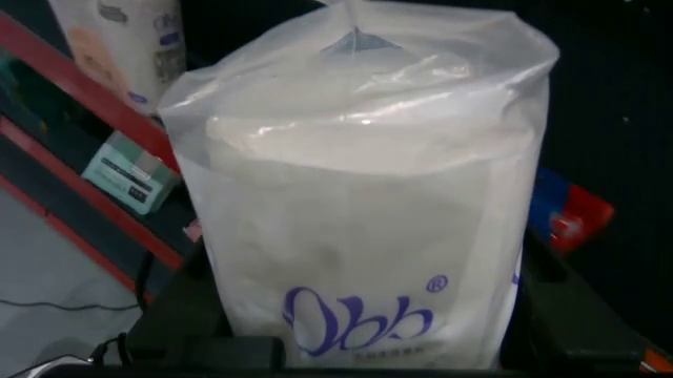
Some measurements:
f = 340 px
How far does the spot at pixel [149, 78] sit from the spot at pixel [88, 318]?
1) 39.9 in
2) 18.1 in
1
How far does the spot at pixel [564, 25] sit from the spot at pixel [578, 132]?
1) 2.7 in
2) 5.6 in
2
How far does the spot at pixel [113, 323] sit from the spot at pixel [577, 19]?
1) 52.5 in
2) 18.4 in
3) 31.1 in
1
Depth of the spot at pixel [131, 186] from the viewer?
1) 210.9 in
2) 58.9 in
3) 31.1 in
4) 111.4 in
3
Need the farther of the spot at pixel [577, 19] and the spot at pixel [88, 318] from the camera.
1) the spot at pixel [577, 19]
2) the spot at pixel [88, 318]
2
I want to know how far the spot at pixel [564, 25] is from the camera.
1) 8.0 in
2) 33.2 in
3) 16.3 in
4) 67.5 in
3
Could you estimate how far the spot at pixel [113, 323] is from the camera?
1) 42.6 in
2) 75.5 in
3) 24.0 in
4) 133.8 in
1
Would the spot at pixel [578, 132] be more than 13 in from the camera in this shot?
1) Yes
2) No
1
